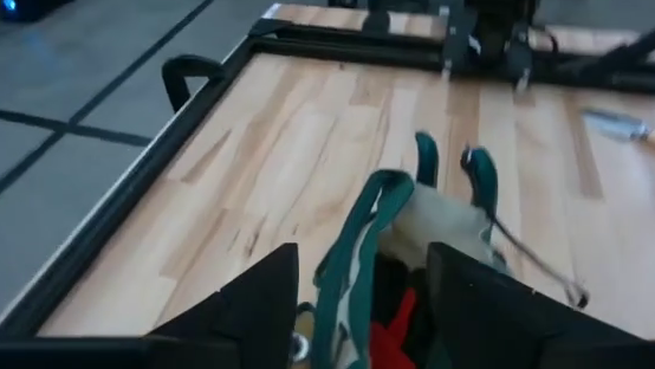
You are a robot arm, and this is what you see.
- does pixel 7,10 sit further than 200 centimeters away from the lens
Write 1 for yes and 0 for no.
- 1
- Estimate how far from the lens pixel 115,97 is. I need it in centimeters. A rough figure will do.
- roughly 212 centimeters
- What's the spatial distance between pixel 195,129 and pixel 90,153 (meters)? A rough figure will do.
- roughly 1.59 meters
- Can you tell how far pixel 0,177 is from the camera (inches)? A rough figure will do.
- roughly 67 inches
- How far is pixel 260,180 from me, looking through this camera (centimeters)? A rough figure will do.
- roughly 46 centimeters
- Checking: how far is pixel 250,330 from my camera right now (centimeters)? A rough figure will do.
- roughly 6 centimeters
